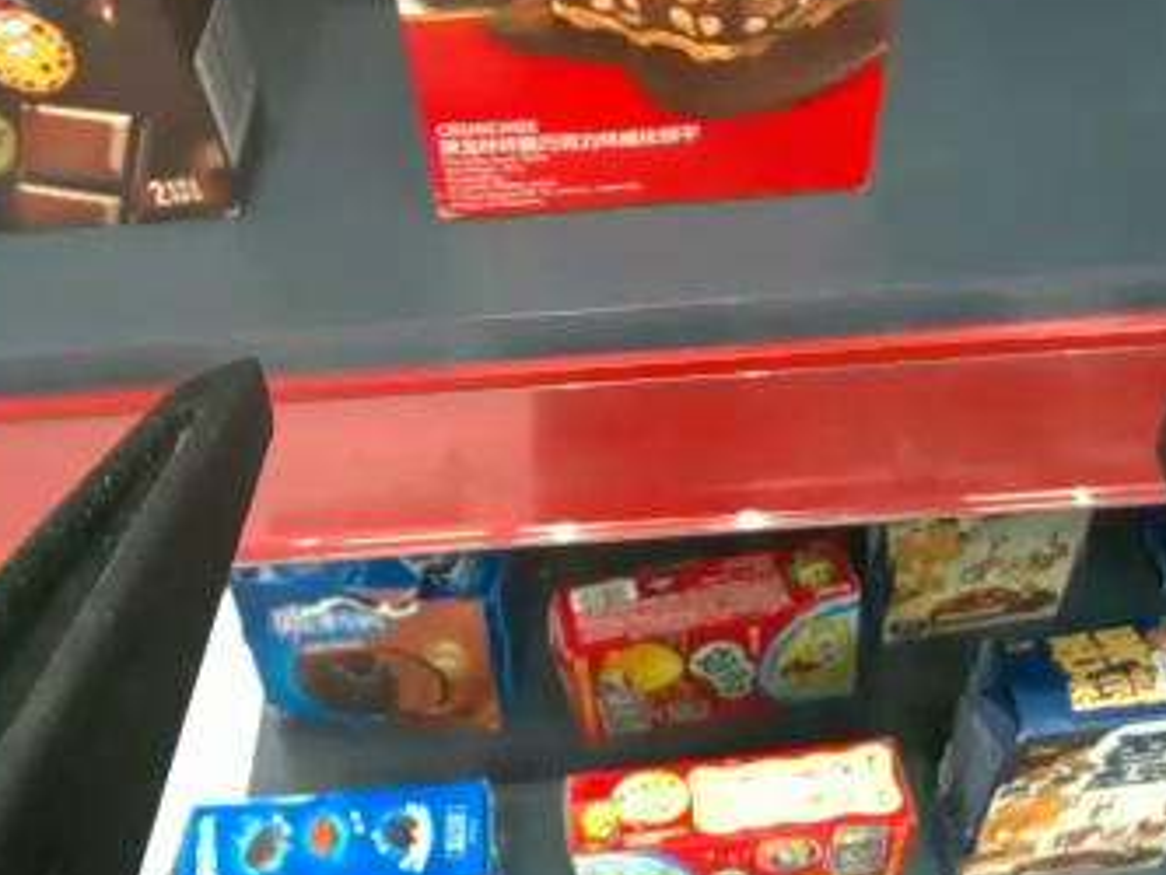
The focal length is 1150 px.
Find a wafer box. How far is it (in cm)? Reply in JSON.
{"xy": [639, 8], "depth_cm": 22.8}
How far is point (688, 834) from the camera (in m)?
0.473
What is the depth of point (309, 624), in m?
0.558
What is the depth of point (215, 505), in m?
0.112
